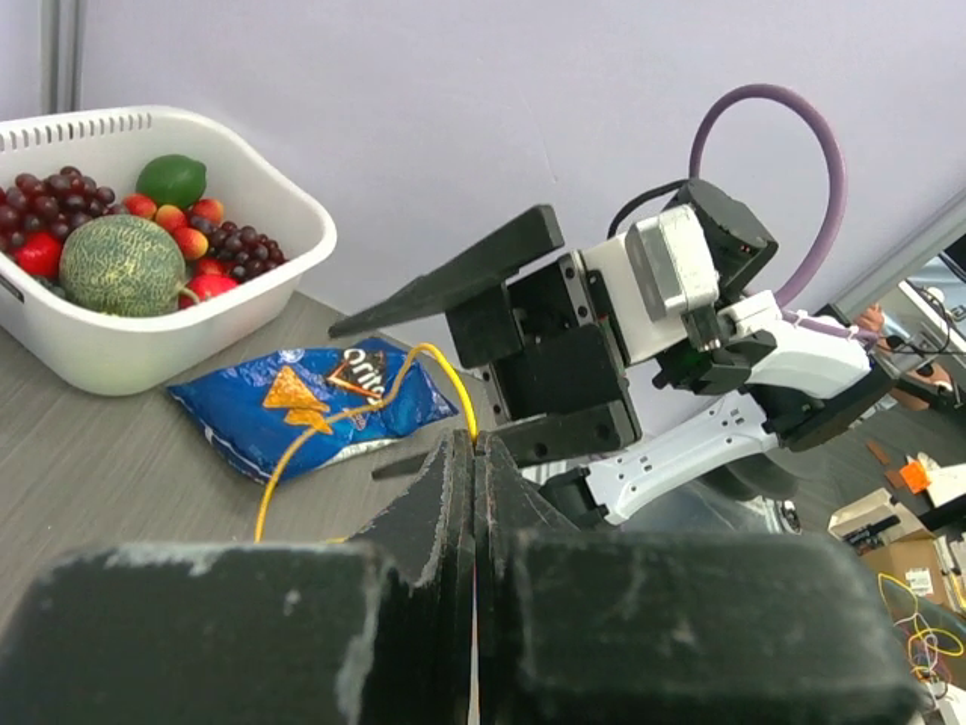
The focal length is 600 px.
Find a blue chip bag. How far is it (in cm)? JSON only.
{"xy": [252, 407], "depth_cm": 65.5}
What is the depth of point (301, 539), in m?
0.614
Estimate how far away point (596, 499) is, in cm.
63.8
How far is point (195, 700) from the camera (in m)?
0.029
